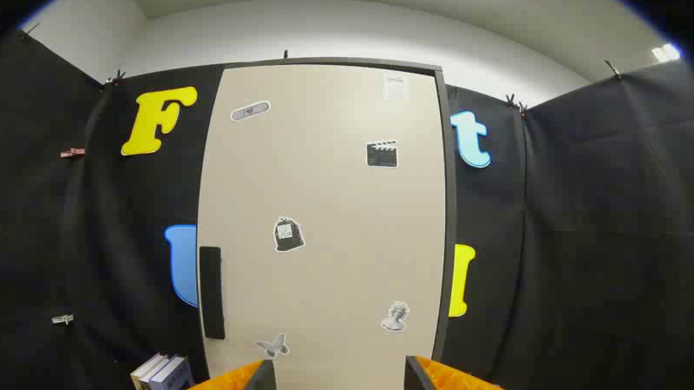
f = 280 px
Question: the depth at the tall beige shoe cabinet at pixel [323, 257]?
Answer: ~35.8 centimetres

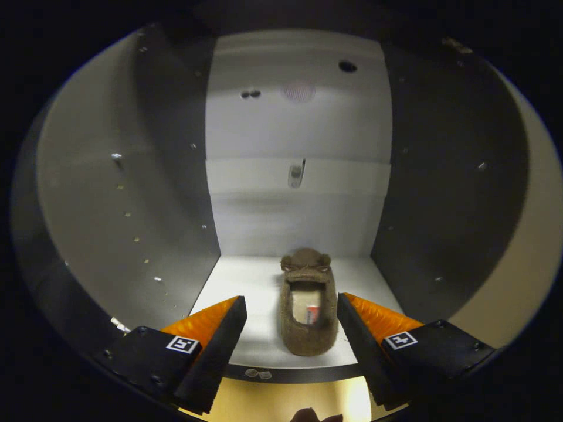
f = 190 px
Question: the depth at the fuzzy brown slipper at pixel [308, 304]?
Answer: ~25.3 centimetres

